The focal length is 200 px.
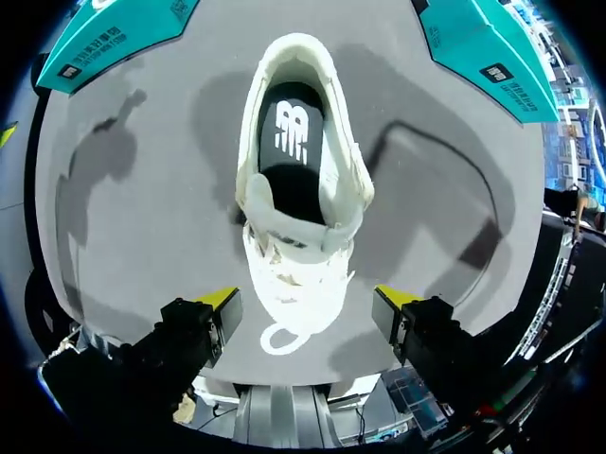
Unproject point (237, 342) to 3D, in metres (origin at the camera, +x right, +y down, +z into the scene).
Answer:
(-0.110, 0.196, 0.257)

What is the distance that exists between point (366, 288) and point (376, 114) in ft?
0.749

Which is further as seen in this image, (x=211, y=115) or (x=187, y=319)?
(x=211, y=115)

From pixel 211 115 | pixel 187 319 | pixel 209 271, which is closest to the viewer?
pixel 187 319

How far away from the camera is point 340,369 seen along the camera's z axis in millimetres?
292

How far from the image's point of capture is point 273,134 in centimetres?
16.8

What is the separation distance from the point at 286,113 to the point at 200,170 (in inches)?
4.78

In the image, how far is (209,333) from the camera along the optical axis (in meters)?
0.068

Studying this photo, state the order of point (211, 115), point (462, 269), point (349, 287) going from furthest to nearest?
point (462, 269)
point (349, 287)
point (211, 115)

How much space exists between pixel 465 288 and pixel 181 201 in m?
0.503

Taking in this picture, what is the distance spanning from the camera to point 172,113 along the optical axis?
18.7 centimetres

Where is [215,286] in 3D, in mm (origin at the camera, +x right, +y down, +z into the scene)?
(-121, 90, 235)

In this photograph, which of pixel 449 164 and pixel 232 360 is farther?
pixel 232 360

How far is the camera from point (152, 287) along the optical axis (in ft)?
0.742

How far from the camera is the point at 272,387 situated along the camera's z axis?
289 millimetres

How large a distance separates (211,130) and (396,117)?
228 mm

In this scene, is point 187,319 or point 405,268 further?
point 405,268

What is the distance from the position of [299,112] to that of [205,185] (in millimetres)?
134

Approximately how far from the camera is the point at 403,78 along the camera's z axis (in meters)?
0.207

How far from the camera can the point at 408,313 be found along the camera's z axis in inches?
2.79

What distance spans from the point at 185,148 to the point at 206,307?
8.03 inches

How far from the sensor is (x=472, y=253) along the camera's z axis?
0.274 metres

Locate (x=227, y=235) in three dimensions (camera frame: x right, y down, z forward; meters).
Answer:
(-0.094, 0.020, 0.225)
